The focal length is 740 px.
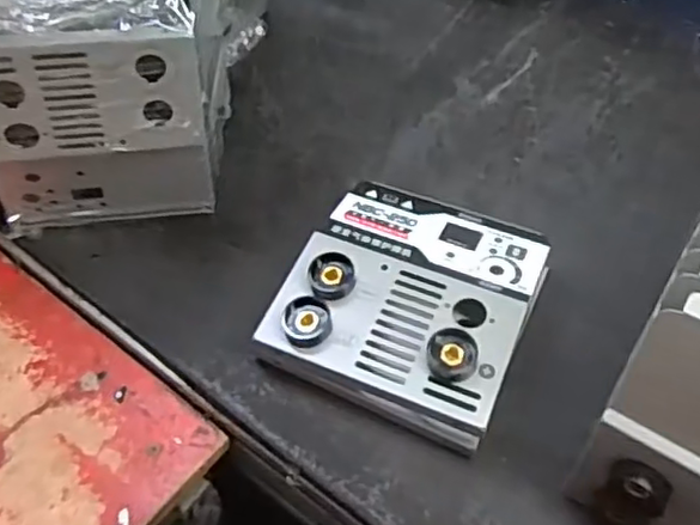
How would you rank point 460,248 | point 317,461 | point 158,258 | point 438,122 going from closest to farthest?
point 317,461, point 460,248, point 158,258, point 438,122

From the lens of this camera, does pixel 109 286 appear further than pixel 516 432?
Yes

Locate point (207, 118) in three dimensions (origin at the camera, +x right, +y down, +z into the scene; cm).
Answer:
(-10.7, -10.9, 55.1)

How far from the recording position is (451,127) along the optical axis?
663mm

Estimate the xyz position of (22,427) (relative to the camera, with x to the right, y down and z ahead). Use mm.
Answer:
(-219, 108, 513)

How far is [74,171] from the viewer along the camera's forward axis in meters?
0.550

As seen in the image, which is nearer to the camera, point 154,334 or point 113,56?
point 113,56

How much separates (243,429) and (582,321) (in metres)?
0.242

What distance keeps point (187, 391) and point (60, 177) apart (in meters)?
0.188

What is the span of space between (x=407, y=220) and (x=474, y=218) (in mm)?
52

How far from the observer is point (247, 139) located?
66.5 cm

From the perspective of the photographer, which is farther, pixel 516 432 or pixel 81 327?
pixel 81 327

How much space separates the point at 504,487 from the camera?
0.460 metres

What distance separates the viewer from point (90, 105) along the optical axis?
50.4 centimetres

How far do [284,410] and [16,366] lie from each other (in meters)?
0.200

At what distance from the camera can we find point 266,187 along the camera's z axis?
617 millimetres

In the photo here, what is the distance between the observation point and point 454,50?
74.2cm

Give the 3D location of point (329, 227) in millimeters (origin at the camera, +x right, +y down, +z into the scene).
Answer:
(-15, -27, 536)

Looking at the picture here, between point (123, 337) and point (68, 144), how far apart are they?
0.469ft

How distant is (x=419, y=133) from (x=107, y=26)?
29.8cm

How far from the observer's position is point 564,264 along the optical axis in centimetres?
55.2

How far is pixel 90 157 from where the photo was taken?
0.541 m

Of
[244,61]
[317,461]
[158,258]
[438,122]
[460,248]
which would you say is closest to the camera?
[317,461]
